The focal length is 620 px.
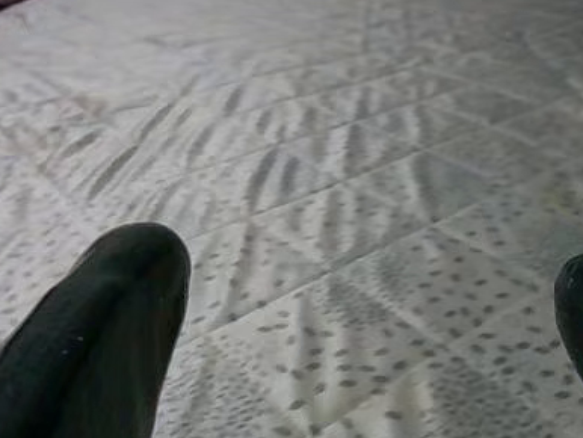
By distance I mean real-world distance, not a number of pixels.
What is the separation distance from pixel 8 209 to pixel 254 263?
233 millimetres

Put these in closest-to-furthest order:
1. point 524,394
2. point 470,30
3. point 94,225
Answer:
point 524,394, point 94,225, point 470,30

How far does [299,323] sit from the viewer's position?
1.230 ft

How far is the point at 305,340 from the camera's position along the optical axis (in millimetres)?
361

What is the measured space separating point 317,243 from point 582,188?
0.778 ft

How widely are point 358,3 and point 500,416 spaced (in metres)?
0.97

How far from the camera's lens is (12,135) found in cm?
67.0

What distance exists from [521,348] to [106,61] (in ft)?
2.40

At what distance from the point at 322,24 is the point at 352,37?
3.57 inches

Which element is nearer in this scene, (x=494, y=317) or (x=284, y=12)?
(x=494, y=317)

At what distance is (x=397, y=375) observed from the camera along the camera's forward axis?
0.33m

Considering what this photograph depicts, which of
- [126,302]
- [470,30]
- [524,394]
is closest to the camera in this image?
[126,302]

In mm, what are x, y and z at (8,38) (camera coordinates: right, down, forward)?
(-454, -290, 1027)

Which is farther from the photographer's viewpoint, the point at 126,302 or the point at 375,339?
the point at 375,339

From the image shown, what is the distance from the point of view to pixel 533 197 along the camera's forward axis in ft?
1.62

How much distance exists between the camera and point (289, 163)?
566 millimetres

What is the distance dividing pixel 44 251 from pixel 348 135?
0.990 feet

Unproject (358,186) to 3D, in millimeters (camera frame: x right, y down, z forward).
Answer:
(57, -27, 523)

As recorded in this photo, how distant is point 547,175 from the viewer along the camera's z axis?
0.52 m

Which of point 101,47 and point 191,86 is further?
point 101,47

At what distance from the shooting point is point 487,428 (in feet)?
0.97

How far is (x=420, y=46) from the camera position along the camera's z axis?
0.88 meters

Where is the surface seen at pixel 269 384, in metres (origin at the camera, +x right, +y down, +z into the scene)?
(-0.012, 0.090, 0.334)
